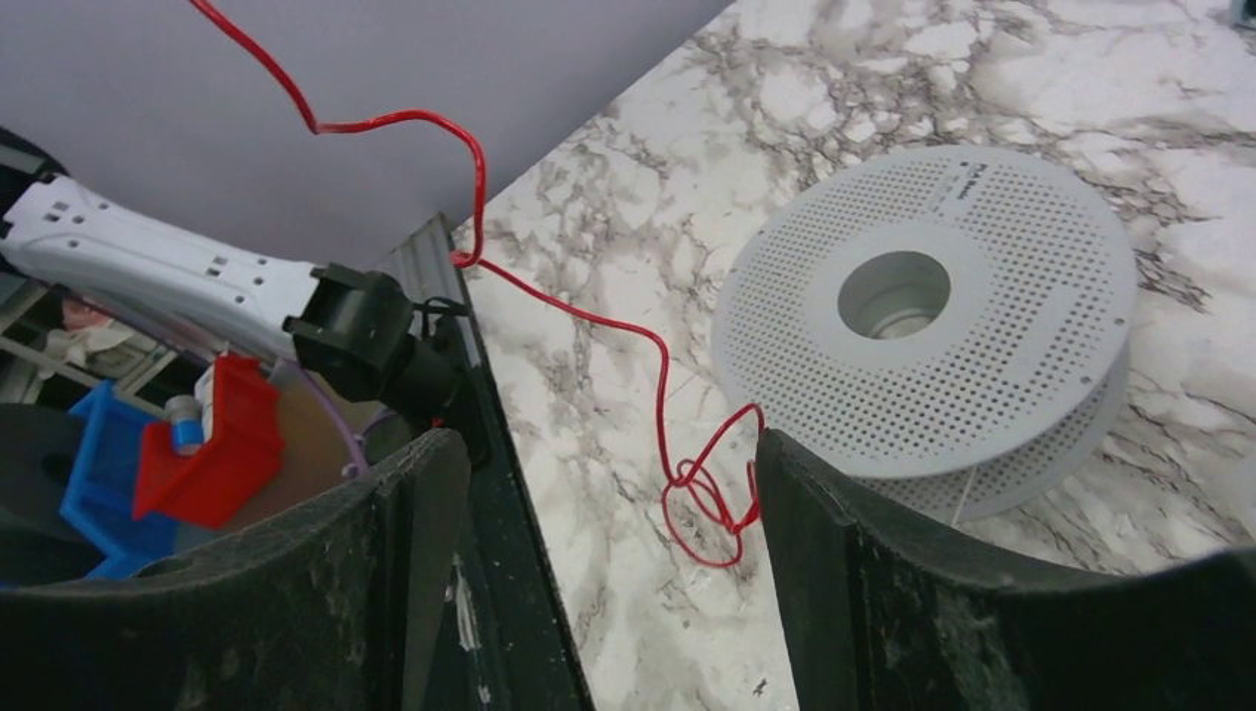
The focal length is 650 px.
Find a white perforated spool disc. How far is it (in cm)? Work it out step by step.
Pixel: (961, 236)
Edge pixels: (717, 310), (1129, 316)
Size in pixels = √((1129 − 717)² + (316 − 310)²) = 412 px
True size ≈ 19.2 cm
Distance from the camera = focal length × true size ÷ size in pixels = 650 × 19.2 ÷ 412 = 30.3 cm
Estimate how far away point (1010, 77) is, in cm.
44.1
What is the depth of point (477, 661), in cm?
41.6
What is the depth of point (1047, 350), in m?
0.271
